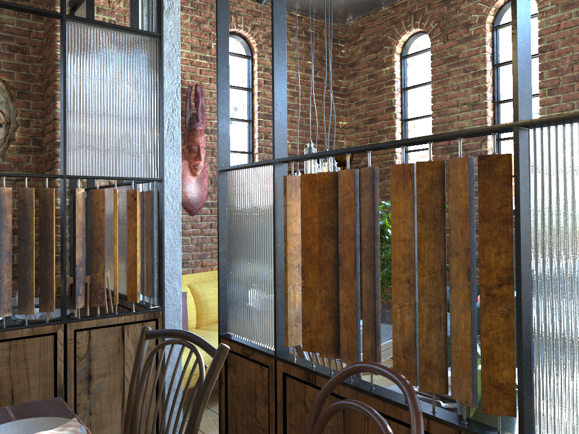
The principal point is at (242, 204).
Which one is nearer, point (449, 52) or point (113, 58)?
point (113, 58)

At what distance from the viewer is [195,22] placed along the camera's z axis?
4419mm

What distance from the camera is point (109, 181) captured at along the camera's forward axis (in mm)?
3597

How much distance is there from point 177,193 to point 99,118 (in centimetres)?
63

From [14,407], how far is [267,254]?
2.78 feet

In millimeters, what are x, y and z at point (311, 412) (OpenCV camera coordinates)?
(174, 519, 1243)

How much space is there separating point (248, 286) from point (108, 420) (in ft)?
3.22

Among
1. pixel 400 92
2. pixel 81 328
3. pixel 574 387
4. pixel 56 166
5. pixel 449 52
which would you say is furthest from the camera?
pixel 400 92

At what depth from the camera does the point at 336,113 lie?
5355 mm

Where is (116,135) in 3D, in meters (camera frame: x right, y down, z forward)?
(-0.55, -0.30, 2.18)

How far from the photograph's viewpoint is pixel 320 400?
1.23m

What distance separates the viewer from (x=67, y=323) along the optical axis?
2034mm

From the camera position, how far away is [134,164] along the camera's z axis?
2225 millimetres

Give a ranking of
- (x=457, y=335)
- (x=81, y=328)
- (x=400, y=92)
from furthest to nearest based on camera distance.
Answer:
(x=400, y=92) → (x=81, y=328) → (x=457, y=335)

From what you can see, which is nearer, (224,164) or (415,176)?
(415,176)

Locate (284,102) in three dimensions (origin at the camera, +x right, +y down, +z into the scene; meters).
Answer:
(0.13, -0.31, 1.54)

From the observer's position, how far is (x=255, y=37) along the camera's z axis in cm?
479

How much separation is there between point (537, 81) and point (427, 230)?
3.54 metres

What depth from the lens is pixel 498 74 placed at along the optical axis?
4145 mm

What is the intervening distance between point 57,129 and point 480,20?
3462mm

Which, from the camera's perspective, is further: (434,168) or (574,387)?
(434,168)

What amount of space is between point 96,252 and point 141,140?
1.75 ft

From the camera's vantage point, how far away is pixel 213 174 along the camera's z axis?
449 centimetres
